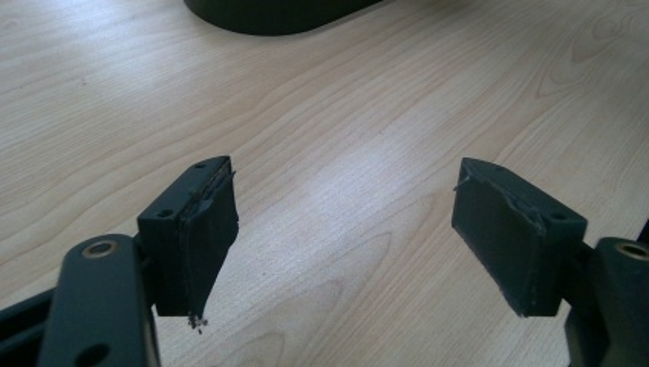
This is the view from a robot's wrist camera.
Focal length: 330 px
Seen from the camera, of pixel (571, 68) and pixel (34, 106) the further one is pixel (571, 68).
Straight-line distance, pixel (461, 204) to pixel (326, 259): 8.3 cm.
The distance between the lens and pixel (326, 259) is 17.1 cm.
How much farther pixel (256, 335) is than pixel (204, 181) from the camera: 6.1 cm.
